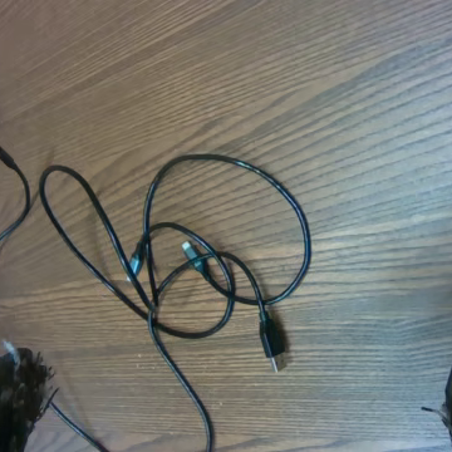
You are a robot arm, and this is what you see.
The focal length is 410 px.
how much further forward from the fingertips to the small plug at (x=270, y=330)
Report lengths in cm. -> Approximately 20.3 centimetres.
how far left-right is the small plug at (x=270, y=330) relative to the hand
Report lengths in cm. -> Right 1.5 centimetres.
